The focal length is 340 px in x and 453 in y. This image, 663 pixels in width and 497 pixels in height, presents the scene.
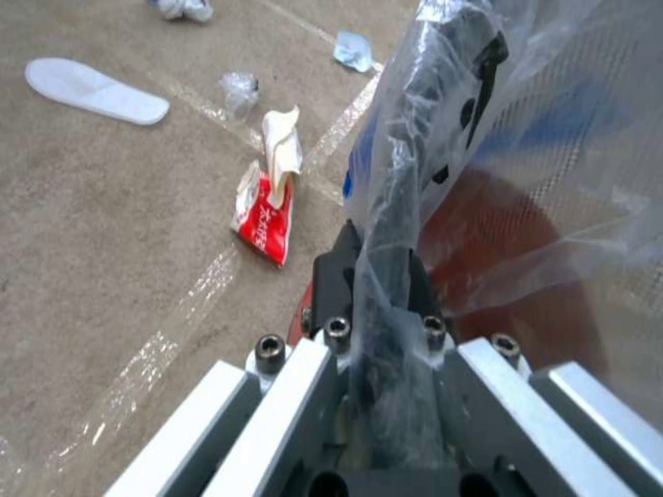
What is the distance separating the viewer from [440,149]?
12.1 cm

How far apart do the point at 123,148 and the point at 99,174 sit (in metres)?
0.067

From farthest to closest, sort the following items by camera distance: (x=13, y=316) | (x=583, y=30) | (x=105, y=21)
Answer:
(x=105, y=21), (x=13, y=316), (x=583, y=30)

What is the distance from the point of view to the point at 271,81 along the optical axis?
0.881 metres

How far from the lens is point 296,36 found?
1071 millimetres

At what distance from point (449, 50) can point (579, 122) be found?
0.279ft

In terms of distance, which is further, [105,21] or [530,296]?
[105,21]

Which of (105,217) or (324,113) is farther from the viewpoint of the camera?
(324,113)

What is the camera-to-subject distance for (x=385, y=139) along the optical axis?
109 mm

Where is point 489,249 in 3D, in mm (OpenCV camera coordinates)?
(89, 1, 189)

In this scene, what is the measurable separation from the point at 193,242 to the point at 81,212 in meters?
0.178

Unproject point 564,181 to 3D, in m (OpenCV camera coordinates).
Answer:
(0.118, -0.025, 0.169)

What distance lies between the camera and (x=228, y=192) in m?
0.631

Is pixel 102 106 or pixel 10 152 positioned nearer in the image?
pixel 10 152

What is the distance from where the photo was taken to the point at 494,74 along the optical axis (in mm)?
124

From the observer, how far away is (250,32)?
3.302 ft

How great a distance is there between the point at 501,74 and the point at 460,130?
0.023 meters

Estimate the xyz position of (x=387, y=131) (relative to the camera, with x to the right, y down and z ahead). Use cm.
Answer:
(1.8, -2.9, 11.0)

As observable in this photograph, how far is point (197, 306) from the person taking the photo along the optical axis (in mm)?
493

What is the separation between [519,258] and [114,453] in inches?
17.01

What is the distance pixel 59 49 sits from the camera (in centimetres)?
74.4

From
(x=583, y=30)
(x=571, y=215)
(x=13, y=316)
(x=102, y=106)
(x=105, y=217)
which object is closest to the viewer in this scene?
(x=583, y=30)

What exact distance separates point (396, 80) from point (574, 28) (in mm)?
83
